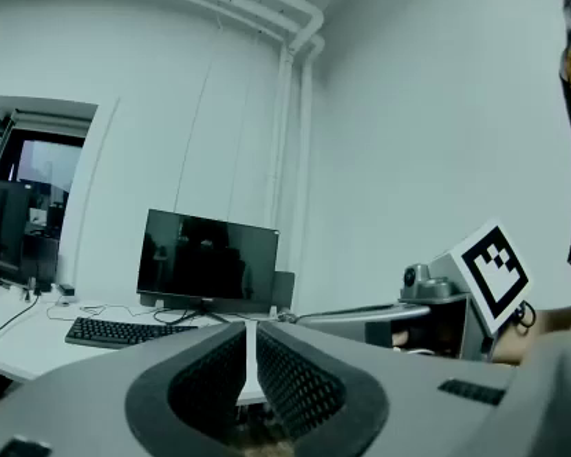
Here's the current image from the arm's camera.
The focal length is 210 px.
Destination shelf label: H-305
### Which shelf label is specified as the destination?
H-305

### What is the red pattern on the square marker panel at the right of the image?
The pattern is black and white, not red.

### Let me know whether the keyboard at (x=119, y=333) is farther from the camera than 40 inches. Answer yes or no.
No.

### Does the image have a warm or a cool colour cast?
A cool, bluish-green cast.

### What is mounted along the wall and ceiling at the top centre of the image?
White pipes.

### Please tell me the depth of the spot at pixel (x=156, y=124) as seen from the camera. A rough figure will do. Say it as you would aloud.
Thirty-eight inches.

